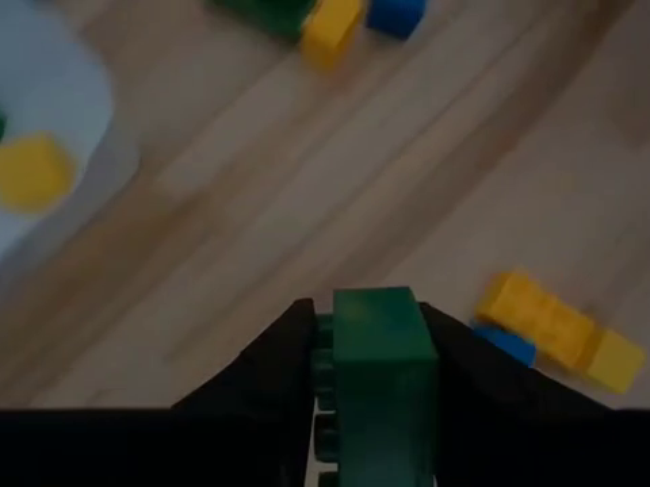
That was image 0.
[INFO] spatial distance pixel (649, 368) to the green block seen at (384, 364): 0.31 m.
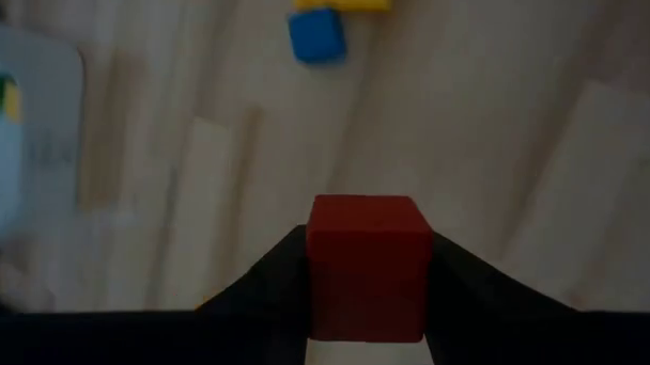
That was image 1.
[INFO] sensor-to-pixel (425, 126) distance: 0.24 m.
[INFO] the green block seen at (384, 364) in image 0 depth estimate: 0.08 m.
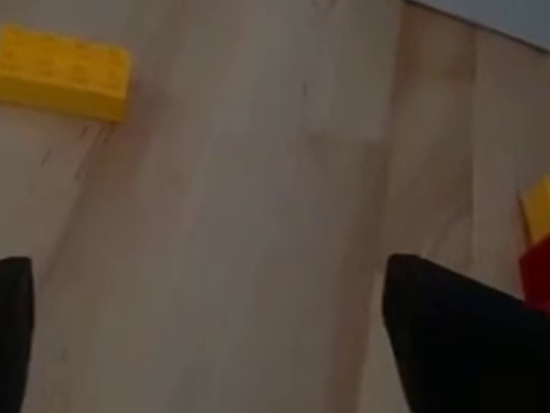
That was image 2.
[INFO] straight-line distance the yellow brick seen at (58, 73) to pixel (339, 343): 0.17 m.
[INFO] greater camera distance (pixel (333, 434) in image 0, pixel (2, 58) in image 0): Pixel (2, 58) in image 0.
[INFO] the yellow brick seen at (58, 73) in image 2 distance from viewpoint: 0.31 m.
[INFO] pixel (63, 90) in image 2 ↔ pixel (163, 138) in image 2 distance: 0.05 m.
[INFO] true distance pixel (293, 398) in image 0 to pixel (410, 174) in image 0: 0.23 m.
